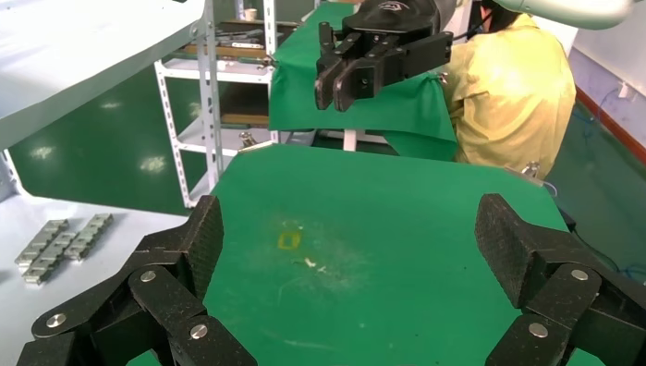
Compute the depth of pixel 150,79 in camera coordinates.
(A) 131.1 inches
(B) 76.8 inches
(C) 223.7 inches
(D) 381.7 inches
(A) 131.1 inches
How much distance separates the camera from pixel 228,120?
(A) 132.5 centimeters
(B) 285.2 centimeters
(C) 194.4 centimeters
(C) 194.4 centimeters
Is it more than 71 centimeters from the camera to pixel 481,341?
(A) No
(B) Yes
(A) No
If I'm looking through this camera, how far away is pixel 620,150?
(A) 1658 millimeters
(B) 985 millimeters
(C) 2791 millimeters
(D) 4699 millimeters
(C) 2791 millimeters
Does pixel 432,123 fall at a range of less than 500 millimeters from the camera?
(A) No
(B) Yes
(A) No
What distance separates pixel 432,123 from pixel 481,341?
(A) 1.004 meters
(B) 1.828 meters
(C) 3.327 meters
(A) 1.004 meters
